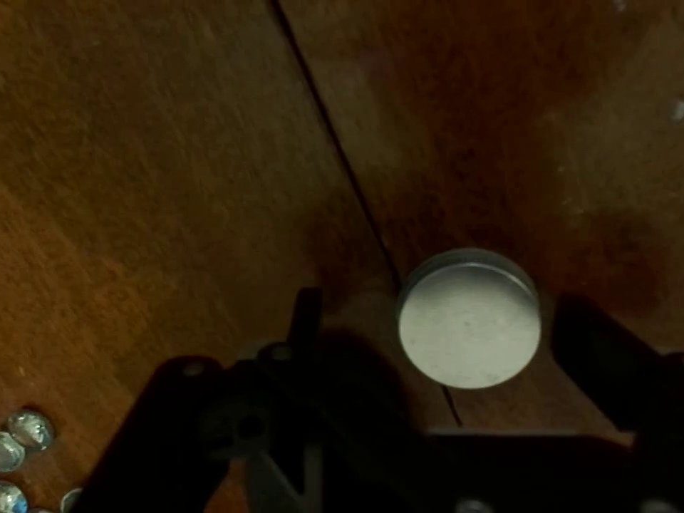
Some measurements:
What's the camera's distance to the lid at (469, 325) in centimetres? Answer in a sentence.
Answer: By my estimate, the lid at (469, 325) is 15.5 cm from the camera.
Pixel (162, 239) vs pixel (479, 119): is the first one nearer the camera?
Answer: No.
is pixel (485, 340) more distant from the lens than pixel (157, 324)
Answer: No.
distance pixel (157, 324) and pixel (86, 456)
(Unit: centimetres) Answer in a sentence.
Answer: distance from pixel (157, 324) to pixel (86, 456) is roughly 7.5 cm
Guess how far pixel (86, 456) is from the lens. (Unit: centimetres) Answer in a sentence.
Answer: By my estimate, pixel (86, 456) is 21.5 cm from the camera.
